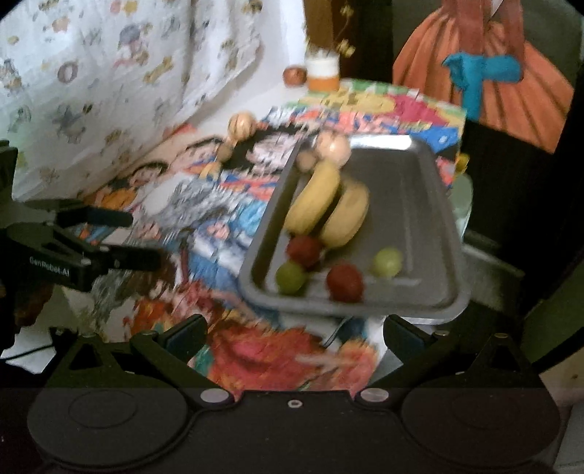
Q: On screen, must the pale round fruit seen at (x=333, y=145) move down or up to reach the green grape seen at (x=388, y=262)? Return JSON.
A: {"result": "down"}
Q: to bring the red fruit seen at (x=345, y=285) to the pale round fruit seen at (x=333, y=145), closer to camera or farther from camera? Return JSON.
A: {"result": "farther"}
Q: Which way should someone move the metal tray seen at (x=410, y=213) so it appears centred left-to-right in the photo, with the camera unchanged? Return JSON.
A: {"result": "left"}
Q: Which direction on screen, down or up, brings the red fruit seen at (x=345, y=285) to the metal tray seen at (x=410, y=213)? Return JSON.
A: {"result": "up"}
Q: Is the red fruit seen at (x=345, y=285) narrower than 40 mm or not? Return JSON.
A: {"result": true}
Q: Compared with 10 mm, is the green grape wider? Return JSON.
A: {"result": true}
